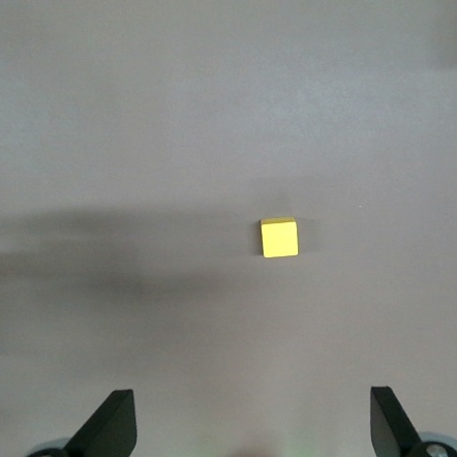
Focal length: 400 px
### Say the move that gets the fingers lined up with the yellow block. [inches]
0.5 in to the right and 1.5 in up.

### Estimate how far from the lens the yellow block is. [inches]
22.4 in.

